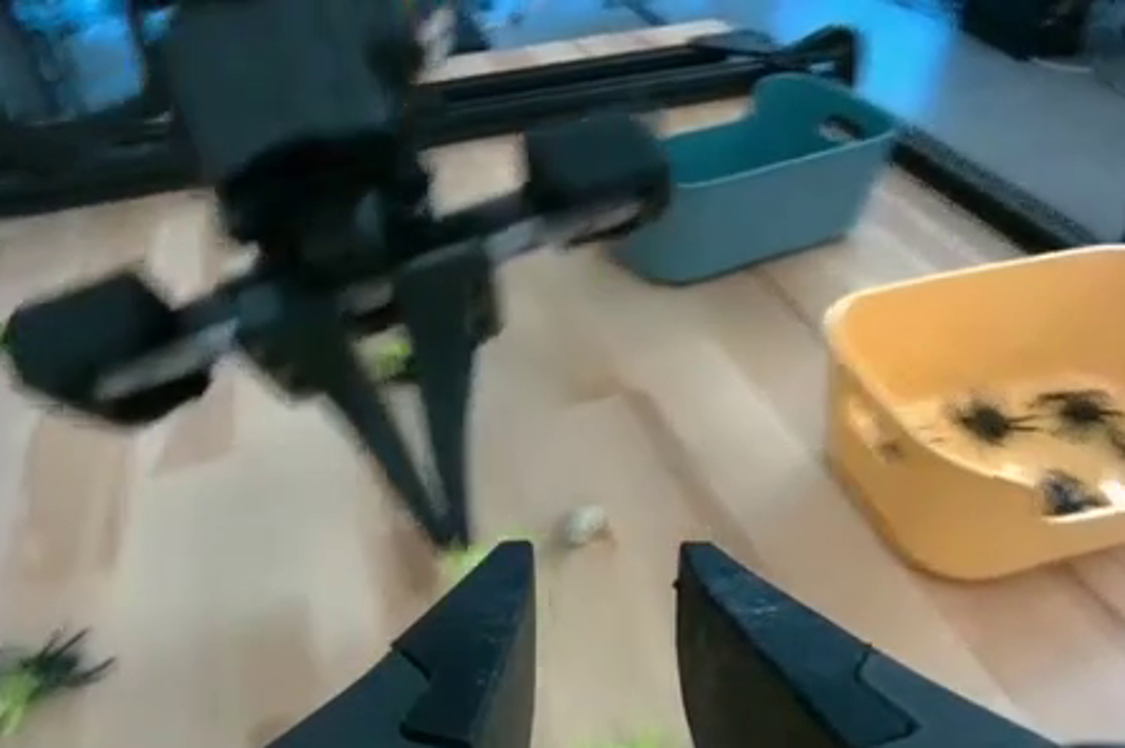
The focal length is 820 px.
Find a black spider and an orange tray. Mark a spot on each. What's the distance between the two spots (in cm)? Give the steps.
Black spider: at (1080, 408), depth ≈ 32.8 cm
Orange tray: at (1113, 327), depth ≈ 32.7 cm
Offset across the image ≈ 3.5 cm
Depth offset = 32.8 − 32.7 = 0.1 cm
Distance = √(offset across the image² + depth offset²) = √(3.5² + 0.1²) = 3.5 cm
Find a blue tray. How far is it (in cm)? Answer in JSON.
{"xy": [777, 173], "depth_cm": 38.5}
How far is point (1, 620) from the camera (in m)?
0.281
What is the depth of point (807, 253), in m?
0.436
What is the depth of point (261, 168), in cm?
19.5
